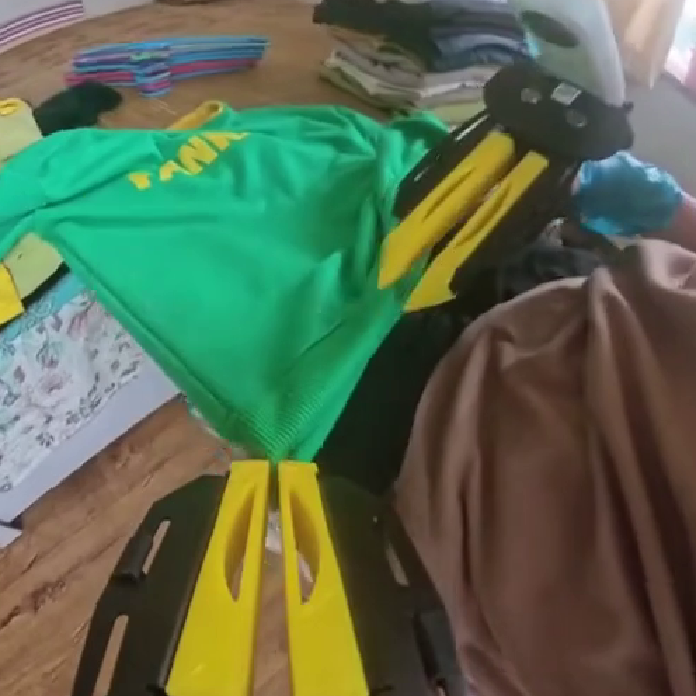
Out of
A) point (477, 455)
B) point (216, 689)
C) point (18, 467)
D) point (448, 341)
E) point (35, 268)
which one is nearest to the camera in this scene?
point (216, 689)

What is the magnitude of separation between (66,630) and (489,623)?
832 mm

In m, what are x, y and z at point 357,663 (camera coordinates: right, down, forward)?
(0.004, 0.054, 0.054)

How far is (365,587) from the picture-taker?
2.79 inches

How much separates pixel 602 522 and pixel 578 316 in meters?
0.13

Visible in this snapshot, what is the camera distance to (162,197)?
427 mm

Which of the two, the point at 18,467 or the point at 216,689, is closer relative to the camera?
the point at 216,689

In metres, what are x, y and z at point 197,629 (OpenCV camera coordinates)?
(-0.027, 0.051, 0.056)

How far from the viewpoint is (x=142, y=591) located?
0.06 meters

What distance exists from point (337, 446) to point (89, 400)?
475 millimetres

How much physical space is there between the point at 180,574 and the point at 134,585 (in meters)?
0.01

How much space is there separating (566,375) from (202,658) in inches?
8.14

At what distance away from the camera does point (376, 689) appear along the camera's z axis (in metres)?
0.05

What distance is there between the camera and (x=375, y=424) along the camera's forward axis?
0.818 feet

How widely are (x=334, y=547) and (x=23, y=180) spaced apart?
0.47 m

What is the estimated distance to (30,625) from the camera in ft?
1.62

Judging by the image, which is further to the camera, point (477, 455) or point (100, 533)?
point (100, 533)

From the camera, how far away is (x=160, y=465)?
0.76 meters

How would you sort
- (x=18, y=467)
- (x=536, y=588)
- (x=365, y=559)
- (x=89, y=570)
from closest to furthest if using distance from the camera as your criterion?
1. (x=365, y=559)
2. (x=536, y=588)
3. (x=18, y=467)
4. (x=89, y=570)

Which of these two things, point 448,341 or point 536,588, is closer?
point 536,588

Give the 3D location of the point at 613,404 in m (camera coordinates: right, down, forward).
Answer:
(0.121, 0.018, 0.160)

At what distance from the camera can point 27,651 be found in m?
0.46

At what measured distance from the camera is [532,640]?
0.14m
